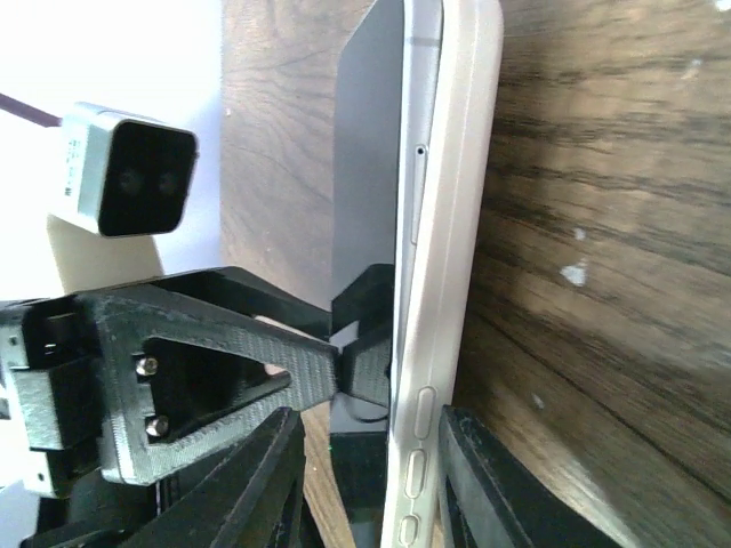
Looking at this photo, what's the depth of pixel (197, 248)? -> About 596 millimeters
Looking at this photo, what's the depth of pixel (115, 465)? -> About 149 millimeters
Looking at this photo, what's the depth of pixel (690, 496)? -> About 71 millimeters
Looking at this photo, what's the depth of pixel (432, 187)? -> About 82 millimeters
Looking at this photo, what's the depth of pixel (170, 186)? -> About 179 millimeters
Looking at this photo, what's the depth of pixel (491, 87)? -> About 81 millimeters
